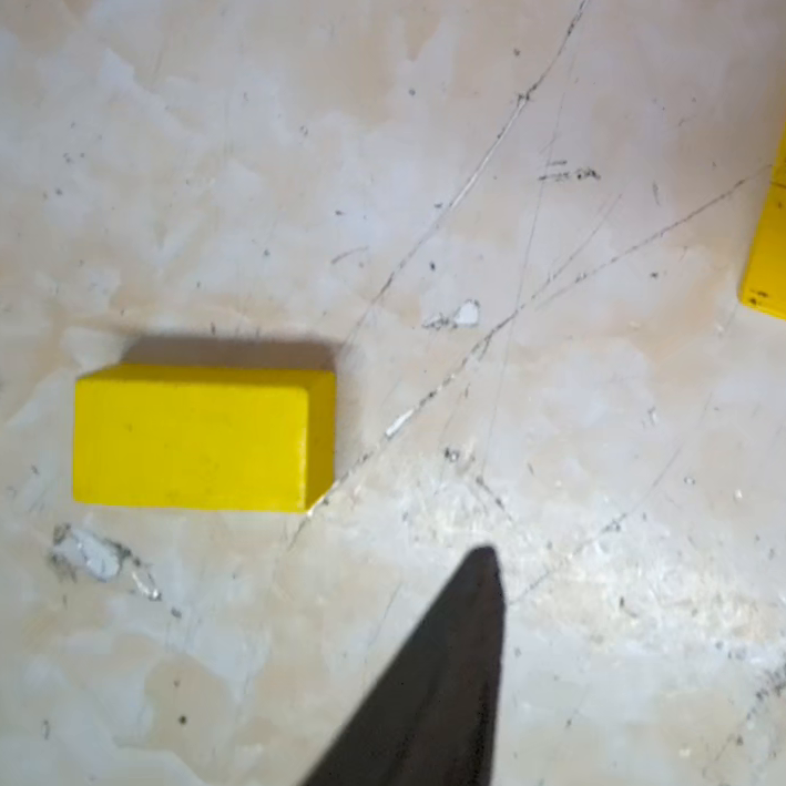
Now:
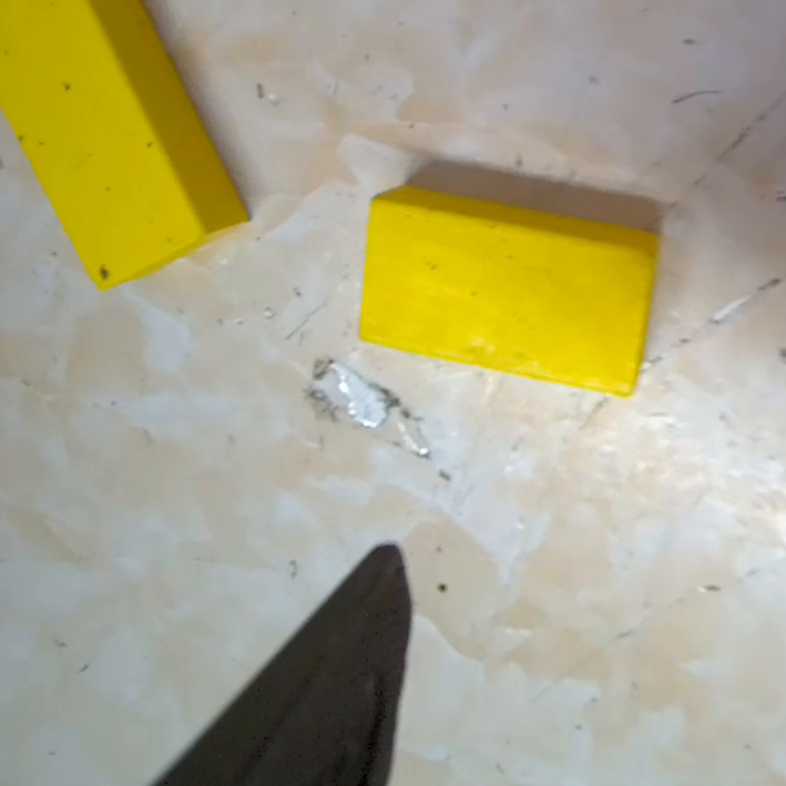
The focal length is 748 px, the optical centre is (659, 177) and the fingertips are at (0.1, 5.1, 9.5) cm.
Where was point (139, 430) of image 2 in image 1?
out of view
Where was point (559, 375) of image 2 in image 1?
[248, 503]
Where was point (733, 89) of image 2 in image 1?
[377, 245]
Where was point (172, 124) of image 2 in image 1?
out of view
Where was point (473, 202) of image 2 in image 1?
[166, 368]
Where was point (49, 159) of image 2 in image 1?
out of view
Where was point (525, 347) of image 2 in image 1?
[212, 484]
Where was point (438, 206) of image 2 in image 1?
[131, 377]
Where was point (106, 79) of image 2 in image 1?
out of view
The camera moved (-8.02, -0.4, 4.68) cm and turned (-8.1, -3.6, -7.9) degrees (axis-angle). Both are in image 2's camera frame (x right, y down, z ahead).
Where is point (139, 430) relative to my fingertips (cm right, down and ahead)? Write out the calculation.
Match in image 1: out of view, so can't triangulate
Depth by eye ≈ 18.4 cm
Right of the camera ≈ -12.9 cm
Down from the camera ≈ 5.8 cm
From the fingertips = (right, down, depth) - fingertips = (-12.9, 5.8, 18.4) - (0.1, 5.1, 9.5) = (-13.0, 0.7, 8.9) cm
Between the fingers? no
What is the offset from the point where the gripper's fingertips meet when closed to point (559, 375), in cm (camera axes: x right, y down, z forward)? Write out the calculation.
Match in image 1: (248, 503)
Lens distortion: small
Corrected for the turn = (248, 503) rotated by (8.1, 3.6, 7.9) degrees = (293, 325)
Shift in x = 293 - 559 = -266 px
Pixels from centre = 293 - 659 = -366 px
Depth = (focal length · move right - pixels from centre · move ahead) / shift = (748 · (-8.02) - (-366) · 4.68) / (-266) = (-5998.96 - (-1712.88)) / (-266) = -4286.08 / (-266) = 16.1 cm
Right of the camera ≈ -2.2 cm
Down from the camera ≈ 4.0 cm
From the fingertips = (right, down, depth) - fingertips = (-2.2, 4.0, 16.1) - (0.1, 5.1, 9.5) = (-2.3, -1.1, 6.6) cm
Between the fingers? no
